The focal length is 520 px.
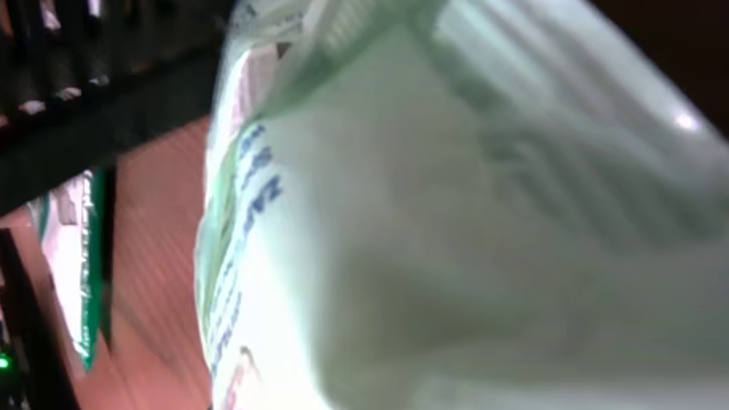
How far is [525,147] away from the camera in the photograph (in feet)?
0.200

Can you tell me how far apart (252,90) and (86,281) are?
0.669ft

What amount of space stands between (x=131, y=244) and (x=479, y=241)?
180mm

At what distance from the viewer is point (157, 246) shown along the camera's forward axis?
18.1cm

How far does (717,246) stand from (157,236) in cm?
16.7

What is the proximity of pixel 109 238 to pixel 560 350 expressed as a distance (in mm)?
217

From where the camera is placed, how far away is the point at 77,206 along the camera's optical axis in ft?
0.692

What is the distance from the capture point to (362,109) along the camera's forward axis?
0.067 metres

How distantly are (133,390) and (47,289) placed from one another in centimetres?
21.6

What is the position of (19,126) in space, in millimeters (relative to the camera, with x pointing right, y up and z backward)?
(-47, 11, -65)

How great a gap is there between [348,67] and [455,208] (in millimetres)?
24

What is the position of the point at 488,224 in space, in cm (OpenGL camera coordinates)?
(1.4, -0.2, -6.1)

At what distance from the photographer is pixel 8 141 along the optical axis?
6.4 cm

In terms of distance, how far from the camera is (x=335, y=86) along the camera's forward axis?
6.8cm

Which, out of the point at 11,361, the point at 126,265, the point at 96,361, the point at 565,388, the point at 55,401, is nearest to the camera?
the point at 565,388

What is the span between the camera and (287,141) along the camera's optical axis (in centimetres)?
6.5

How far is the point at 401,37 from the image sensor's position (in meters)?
0.068

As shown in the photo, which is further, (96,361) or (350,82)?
(96,361)

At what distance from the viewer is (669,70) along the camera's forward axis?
5.7 centimetres

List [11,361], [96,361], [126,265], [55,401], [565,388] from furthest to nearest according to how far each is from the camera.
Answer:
1. [11,361]
2. [55,401]
3. [96,361]
4. [126,265]
5. [565,388]

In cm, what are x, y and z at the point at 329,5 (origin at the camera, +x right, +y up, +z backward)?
(-0.5, 2.7, -6.9)

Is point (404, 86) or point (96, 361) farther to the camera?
point (96, 361)

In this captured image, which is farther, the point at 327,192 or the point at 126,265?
the point at 126,265
